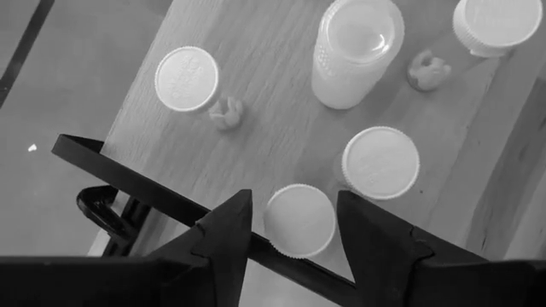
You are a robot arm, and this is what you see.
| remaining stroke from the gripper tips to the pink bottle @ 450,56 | 1.3 inches |
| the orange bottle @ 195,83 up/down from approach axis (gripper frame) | 1.8 inches up |
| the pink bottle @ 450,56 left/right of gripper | Right |
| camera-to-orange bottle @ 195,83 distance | 4.3 inches |
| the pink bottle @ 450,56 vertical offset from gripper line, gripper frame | 2.2 inches up |
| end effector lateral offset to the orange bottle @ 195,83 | 1.6 inches left |
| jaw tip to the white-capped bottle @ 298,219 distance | 0.5 inches |
